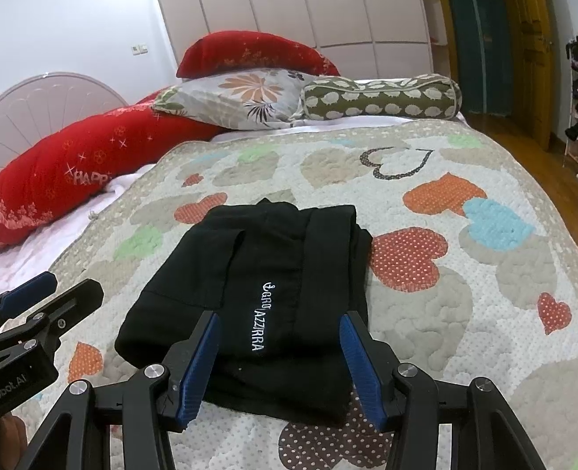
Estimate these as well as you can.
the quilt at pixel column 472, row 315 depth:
17.6 cm
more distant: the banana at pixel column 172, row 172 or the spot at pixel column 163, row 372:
no banana in view
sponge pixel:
can't see any sponge
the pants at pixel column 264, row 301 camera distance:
19.7 cm
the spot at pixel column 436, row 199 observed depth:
29.7 cm
